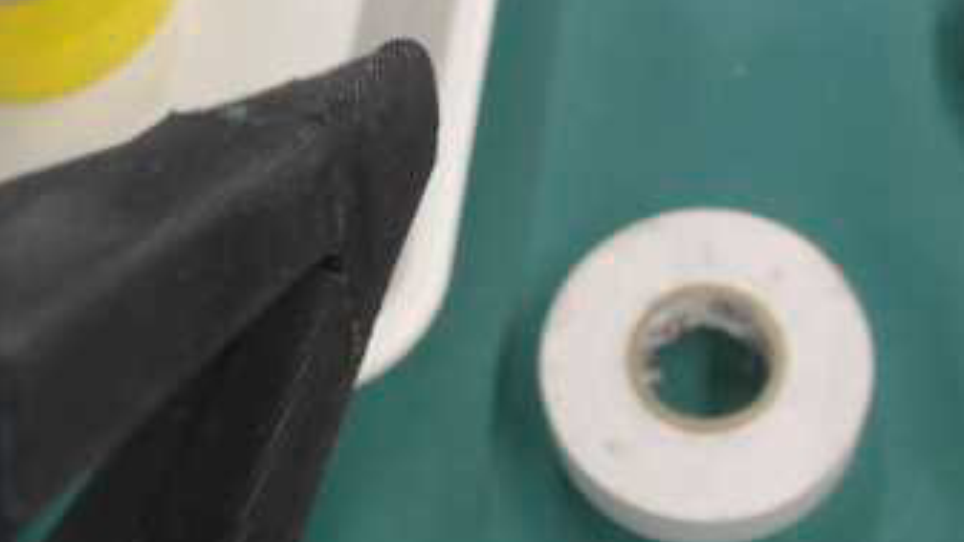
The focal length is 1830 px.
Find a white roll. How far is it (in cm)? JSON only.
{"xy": [690, 480], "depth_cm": 40.1}
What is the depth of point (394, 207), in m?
0.157
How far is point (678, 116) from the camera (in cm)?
47.0
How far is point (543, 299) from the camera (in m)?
0.441
